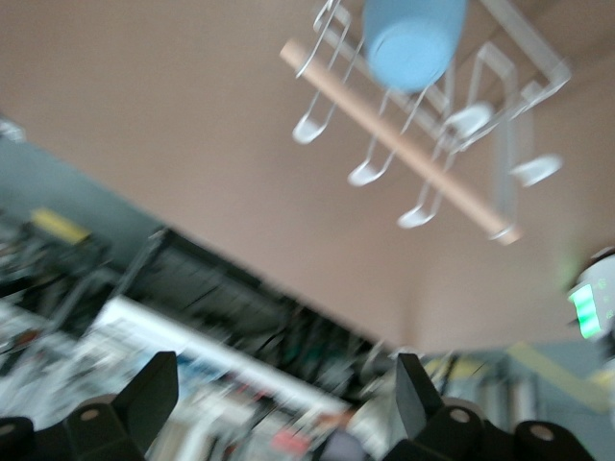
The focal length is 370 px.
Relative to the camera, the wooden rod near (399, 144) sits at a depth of 277 mm.
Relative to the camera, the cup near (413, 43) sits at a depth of 224 mm.
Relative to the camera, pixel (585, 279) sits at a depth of 565 mm.
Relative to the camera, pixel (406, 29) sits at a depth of 219 mm.
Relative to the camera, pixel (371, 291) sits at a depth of 841 mm.
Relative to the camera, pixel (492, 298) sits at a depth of 727 mm.
